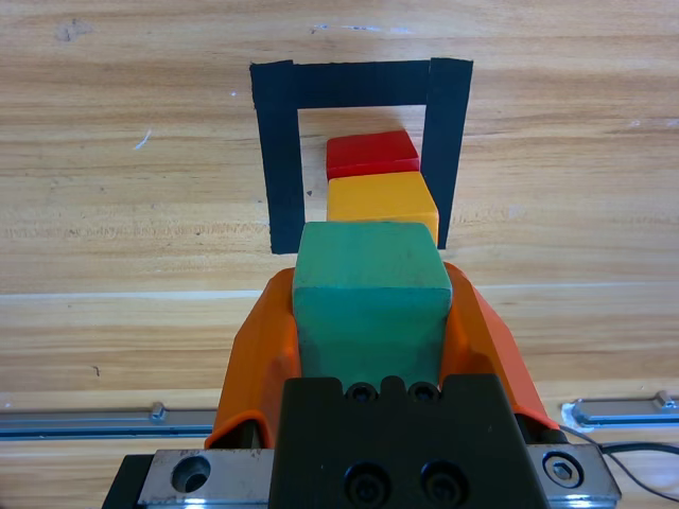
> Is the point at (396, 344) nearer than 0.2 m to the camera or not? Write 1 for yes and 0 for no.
1
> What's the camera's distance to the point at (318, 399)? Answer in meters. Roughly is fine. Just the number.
0.08
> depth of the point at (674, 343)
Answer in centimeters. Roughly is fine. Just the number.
29
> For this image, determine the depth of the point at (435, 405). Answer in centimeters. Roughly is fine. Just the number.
8
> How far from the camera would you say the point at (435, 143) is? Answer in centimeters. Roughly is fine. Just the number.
21
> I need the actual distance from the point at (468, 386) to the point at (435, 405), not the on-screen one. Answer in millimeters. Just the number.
8
